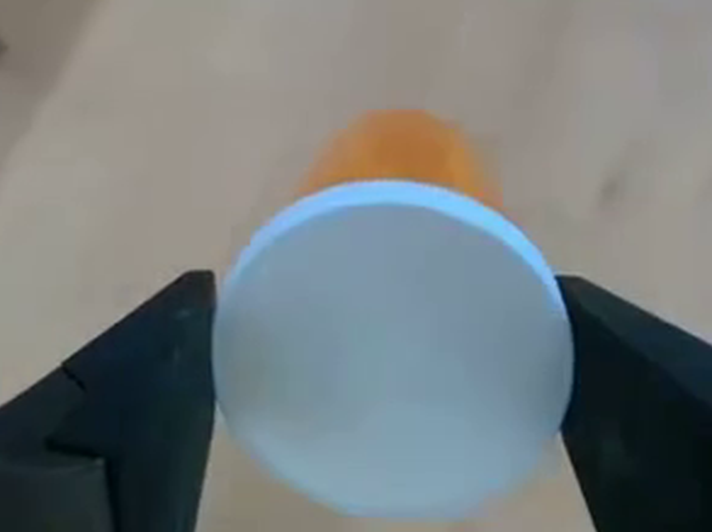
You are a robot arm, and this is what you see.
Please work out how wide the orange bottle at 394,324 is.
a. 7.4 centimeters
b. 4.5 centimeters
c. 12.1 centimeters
b
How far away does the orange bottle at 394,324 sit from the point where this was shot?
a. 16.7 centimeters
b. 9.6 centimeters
b
